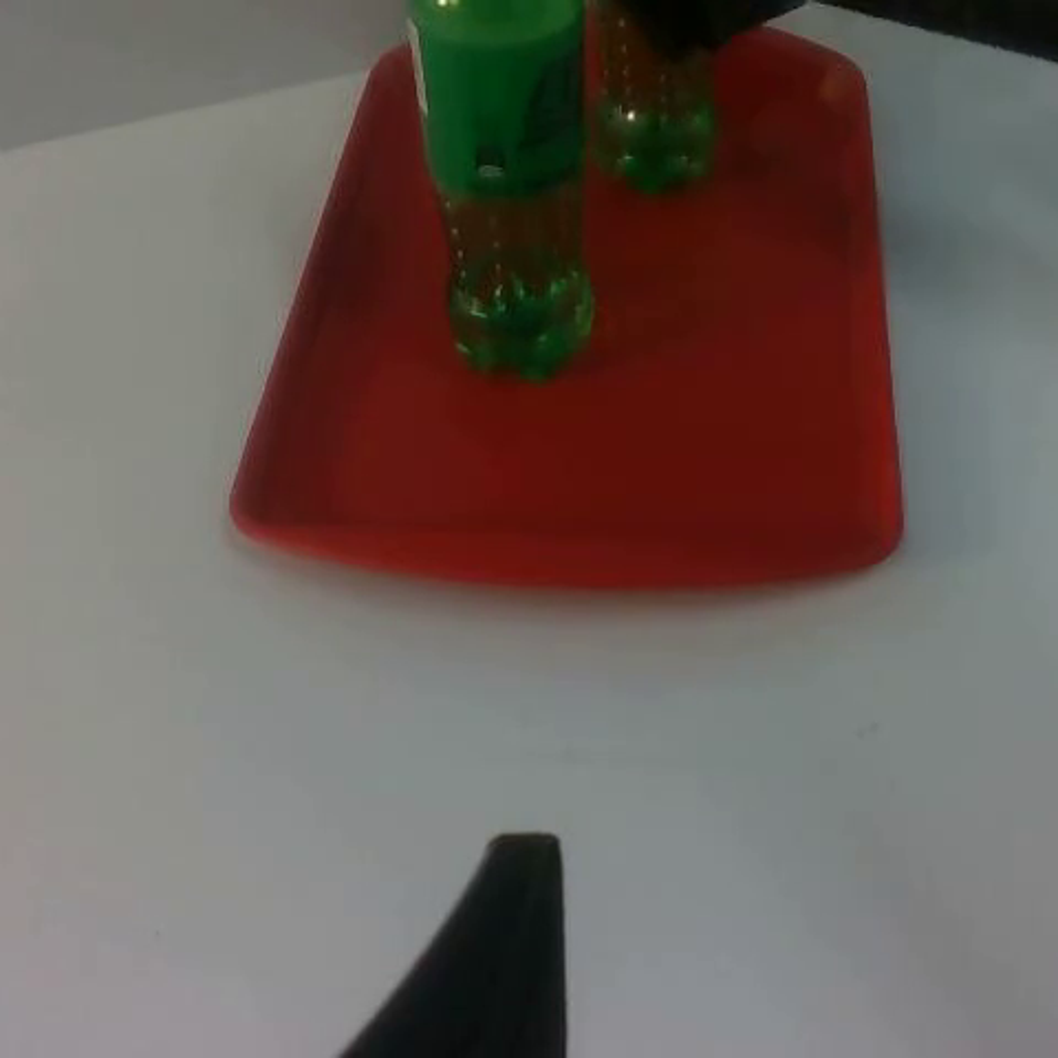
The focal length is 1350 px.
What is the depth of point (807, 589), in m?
0.50
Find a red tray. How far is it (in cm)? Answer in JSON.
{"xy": [710, 450], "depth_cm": 54.4}
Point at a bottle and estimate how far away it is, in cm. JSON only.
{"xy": [499, 78], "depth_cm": 45.8}
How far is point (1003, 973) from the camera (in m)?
0.41
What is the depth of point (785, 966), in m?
0.41
